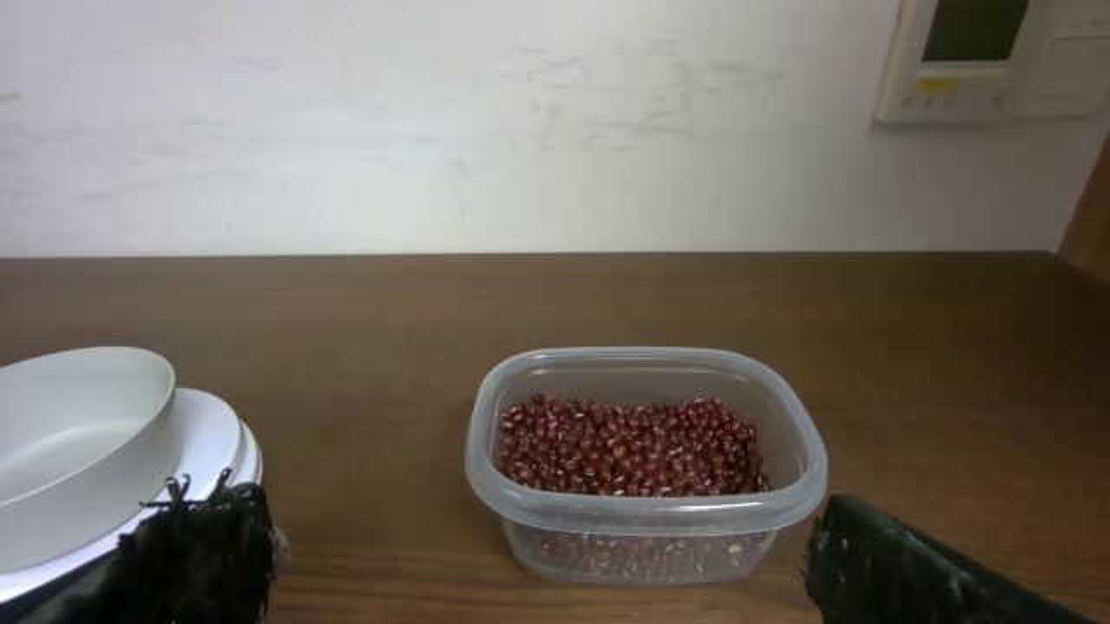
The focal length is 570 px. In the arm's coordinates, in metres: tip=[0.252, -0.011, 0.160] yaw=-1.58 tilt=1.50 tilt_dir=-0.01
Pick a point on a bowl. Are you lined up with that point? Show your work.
Bowl: at (91, 444)
Where the gripper would land if it went straight down: below the image
Offset right in the image ≈ -0.254 m
Offset up in the image ≈ 0.165 m
Image right, in the arm's axes = (cos(yaw), sin(yaw)) = (cos(-1.58), sin(-1.58)) = (-0.009, -1.000)
Image up, in the arm's axes = (-sin(yaw), cos(yaw)) = (1.000, -0.009)
Move = offset right * image right + offset up * image up = -0.254 * (-0.009, -1.000) + 0.165 * (1.000, -0.009) = (0.167, 0.253) m
Goal = tip + move = (0.252, -0.011) + (0.167, 0.253) = (0.419, 0.242) m
Length of the move = sqrt(0.167^2 + 0.253^2) = 0.303 m
Lined up (within 0.02 m)? 0.303 >= 0.02, so no
